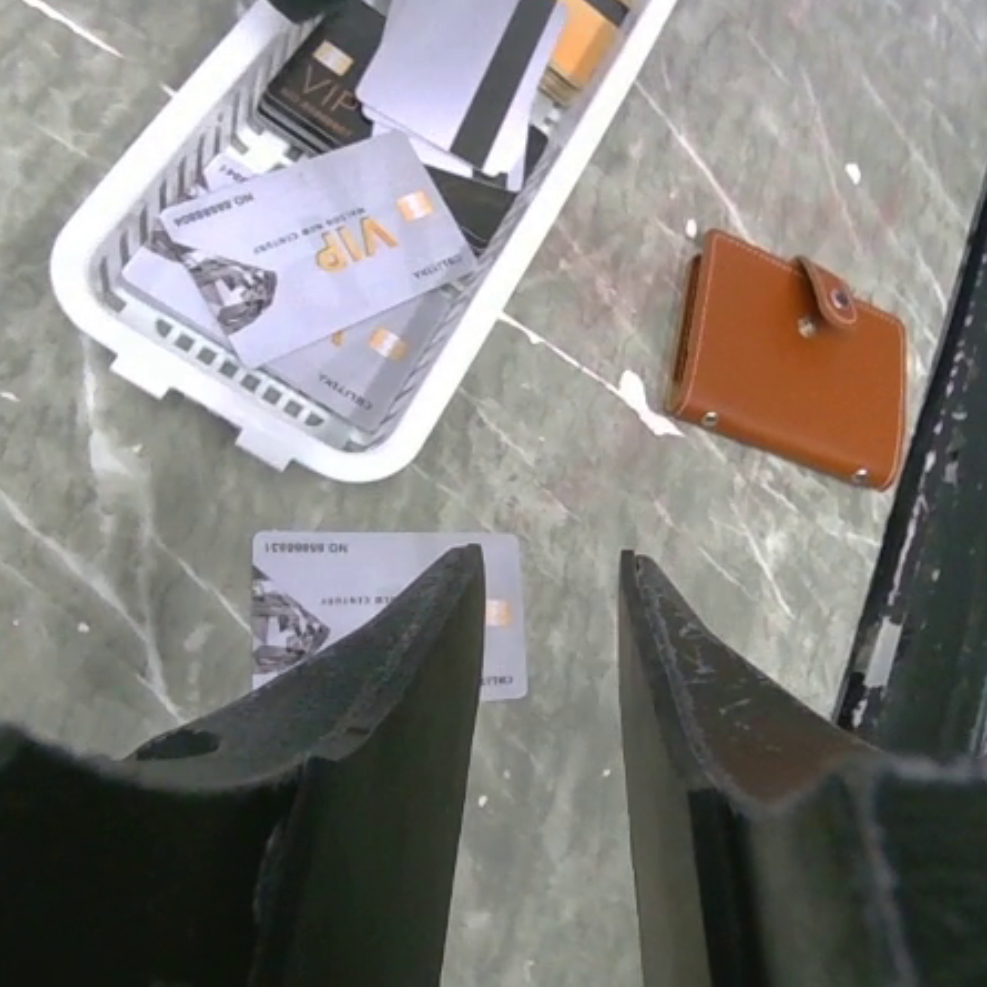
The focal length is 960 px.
Aligning the TCP with the grey-white card near (327, 575) requires a shift to the left.
Seen from the wrist camera, the white basket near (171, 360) is offset from the fingertips by 10.2 centimetres left.
Relative to my fingers, the brown card holder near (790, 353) is on my right.
